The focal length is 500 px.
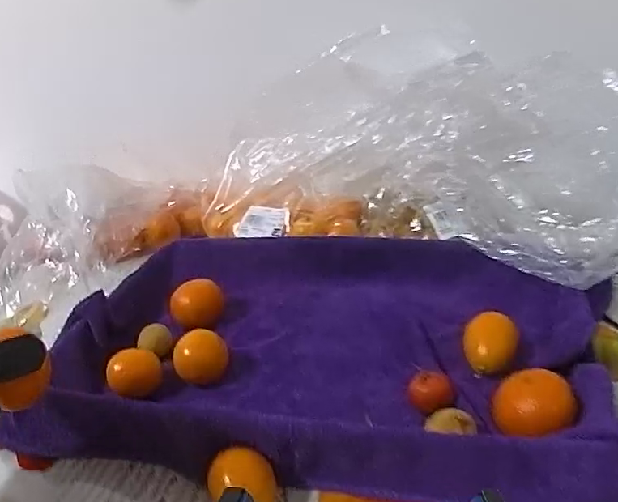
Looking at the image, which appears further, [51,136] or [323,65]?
[51,136]

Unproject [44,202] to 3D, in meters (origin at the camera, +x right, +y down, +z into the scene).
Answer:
(-0.247, -0.058, 0.425)

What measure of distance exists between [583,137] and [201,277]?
1.053 feet

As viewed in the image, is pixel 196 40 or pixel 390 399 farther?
pixel 196 40

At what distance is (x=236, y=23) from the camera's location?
53.3cm

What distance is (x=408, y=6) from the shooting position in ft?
1.568

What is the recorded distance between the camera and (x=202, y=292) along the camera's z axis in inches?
14.02

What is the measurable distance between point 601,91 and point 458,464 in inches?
10.53

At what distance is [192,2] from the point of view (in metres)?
0.534

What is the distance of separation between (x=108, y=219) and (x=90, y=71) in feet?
0.856

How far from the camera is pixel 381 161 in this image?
47.7 cm

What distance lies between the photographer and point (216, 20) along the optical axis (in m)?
0.536

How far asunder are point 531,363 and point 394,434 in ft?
0.387

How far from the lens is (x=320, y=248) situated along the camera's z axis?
1.309ft

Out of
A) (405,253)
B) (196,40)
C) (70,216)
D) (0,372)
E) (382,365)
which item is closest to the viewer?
(0,372)

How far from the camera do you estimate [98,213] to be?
1.571 feet

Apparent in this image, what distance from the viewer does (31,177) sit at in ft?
1.414

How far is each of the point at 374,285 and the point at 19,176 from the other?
35.4 centimetres

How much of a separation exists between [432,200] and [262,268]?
0.151m

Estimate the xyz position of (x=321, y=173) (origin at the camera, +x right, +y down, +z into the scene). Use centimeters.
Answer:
(1.1, -7.8, 49.9)

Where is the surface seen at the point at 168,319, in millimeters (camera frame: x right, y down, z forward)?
(-111, 50, 383)

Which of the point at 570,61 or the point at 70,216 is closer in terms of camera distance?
the point at 570,61

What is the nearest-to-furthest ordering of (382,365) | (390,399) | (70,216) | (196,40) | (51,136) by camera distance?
(390,399), (382,365), (70,216), (196,40), (51,136)
